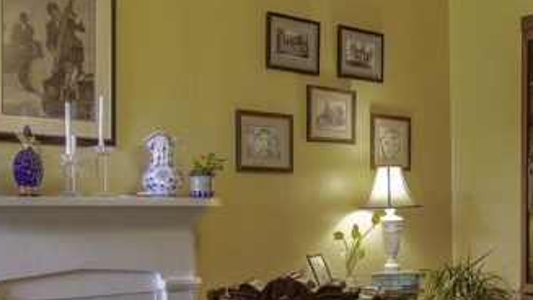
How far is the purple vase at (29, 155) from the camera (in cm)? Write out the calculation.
Edges: (27, 125), (27, 195)
Physical span ~ 27.3 cm
Span in pixels = 195 - 125 = 70 px
Focal length ~ 830 px
Depth = focal length * physical span / span in pixels = 830 * 27.3 / 70 = 323.7 cm
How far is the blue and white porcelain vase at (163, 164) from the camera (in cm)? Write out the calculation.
Edges: (160, 130), (160, 196)
Physical span ~ 29.2 cm
Span in pixels = 196 - 130 = 66 px
Depth = focal length * physical span / span in pixels = 830 * 29.2 / 66 = 367.2 cm
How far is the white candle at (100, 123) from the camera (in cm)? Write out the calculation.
Edges: (101, 95), (101, 151)
Physical span ~ 24.1 cm
Span in pixels = 151 - 95 = 56 px
Depth = focal length * physical span / span in pixels = 830 * 24.1 / 56 = 357.2 cm
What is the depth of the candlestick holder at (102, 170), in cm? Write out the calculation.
Edges: (102, 145), (103, 195)
Physical span ~ 21.9 cm
Span in pixels = sqrt((103 - 102)**2 + (195 - 145)**2) = 50 px
Depth = focal length * physical span / span in pixels = 830 * 21.9 / 50 = 363.5 cm
